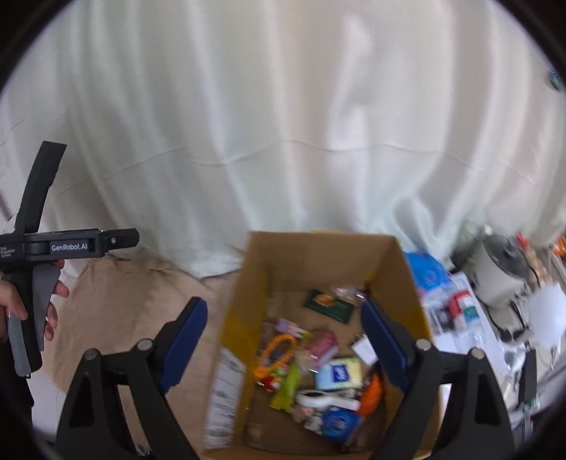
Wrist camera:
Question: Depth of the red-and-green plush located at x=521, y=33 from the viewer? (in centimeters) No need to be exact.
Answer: No red-and-green plush visible.

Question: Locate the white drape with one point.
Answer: x=283, y=124

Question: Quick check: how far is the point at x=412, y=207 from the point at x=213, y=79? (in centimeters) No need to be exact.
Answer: 44

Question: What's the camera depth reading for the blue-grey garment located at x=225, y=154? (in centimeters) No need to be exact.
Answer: No blue-grey garment visible.

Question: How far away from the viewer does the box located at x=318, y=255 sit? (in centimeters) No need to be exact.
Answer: 37

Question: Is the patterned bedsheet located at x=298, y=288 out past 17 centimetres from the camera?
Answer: No patterned bedsheet in view.

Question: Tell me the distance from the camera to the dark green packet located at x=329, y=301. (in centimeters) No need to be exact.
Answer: 40

